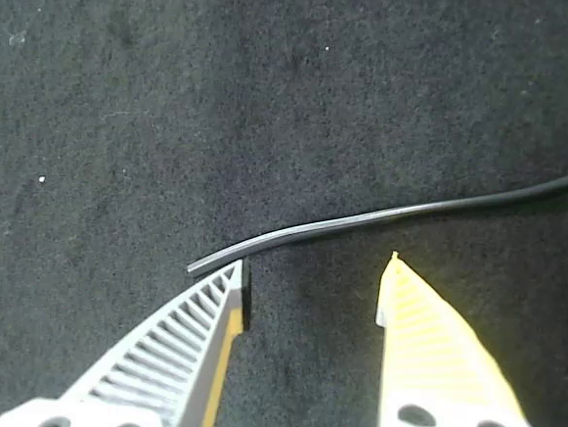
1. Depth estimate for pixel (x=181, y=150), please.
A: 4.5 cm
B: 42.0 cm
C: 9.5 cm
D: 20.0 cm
D
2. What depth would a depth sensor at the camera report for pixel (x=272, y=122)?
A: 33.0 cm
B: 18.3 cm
B
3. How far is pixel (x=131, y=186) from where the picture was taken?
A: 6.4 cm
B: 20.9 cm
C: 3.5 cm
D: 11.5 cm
B
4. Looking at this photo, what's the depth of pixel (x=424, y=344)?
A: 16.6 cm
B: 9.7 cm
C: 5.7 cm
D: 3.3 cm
B
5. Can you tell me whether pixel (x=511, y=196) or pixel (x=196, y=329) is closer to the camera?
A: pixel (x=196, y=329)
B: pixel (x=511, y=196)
A
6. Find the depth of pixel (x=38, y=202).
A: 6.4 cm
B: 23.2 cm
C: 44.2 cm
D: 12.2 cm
B
